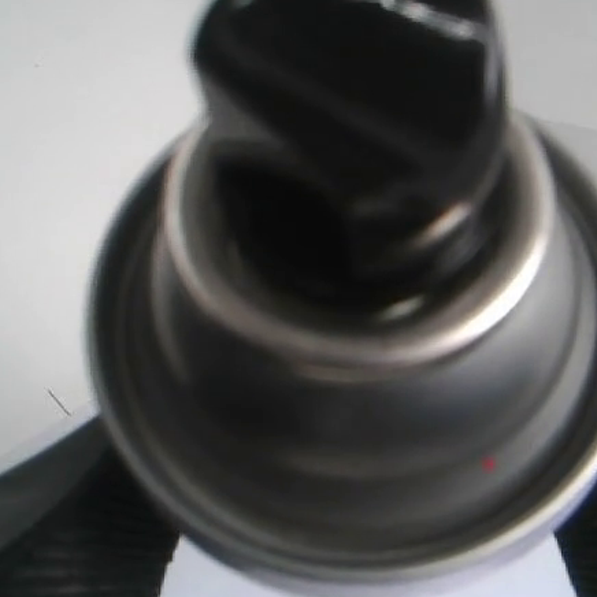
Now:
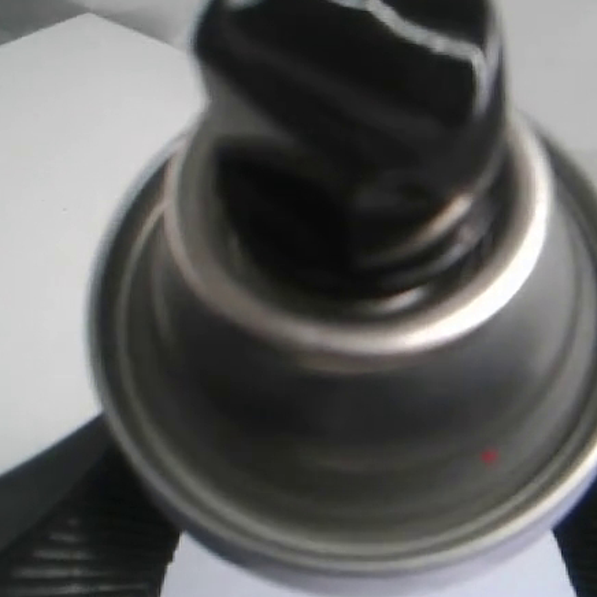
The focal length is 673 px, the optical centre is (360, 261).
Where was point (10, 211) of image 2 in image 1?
out of view
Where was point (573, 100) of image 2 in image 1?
[595, 74]
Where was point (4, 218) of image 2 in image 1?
out of view
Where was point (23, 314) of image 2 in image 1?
out of view
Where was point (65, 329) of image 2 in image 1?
[30, 199]
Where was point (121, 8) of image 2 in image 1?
out of view
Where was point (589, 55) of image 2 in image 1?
out of view
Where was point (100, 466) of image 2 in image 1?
on the gripper
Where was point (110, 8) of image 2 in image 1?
out of view
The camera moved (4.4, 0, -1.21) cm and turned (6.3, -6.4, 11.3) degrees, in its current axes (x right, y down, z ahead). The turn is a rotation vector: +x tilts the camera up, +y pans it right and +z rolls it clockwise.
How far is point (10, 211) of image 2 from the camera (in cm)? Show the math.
Same point in image 1: out of view, so can't triangulate
Depth by eye: about 58.6 cm
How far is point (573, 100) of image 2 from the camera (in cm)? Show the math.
Same point in image 1: (595, 74)
Lens distortion: small
With the camera's turn undone = (595, 74) rotated by (-6.3, 6.4, -11.3) degrees = (639, 95)
Disparity in x = 639 - 573 = 66 px
Pixels from centre = 639 - 360 = 279 px
Depth = (focal length * move right - pixels from centre * move ahead) / disparity = (673 * 4.4 - 279 * (-1.21)) / 66 = (2961.2 - (-337.59)) / 66 = 3298.79 / 66 = 50.0 cm
